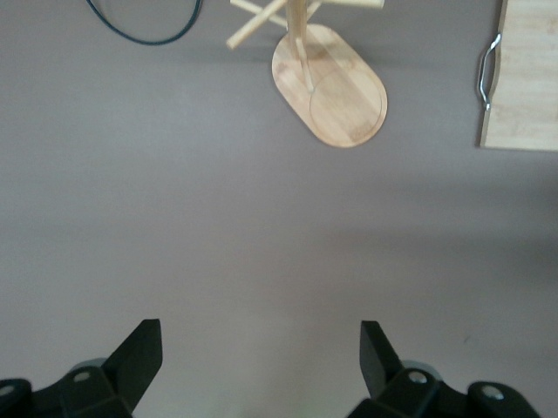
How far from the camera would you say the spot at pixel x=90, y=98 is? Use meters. I'd estimate 0.592 meters.
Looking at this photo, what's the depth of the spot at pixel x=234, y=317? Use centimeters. It's roughly 65.4 centimeters from the lens.
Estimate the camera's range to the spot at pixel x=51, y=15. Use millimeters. Somewhere near 569 millimeters.
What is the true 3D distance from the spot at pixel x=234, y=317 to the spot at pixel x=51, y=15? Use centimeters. Somewhere around 62.1 centimeters.
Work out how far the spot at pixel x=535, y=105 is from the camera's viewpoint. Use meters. Roughly 0.542 meters from the viewpoint.
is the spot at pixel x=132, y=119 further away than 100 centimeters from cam no
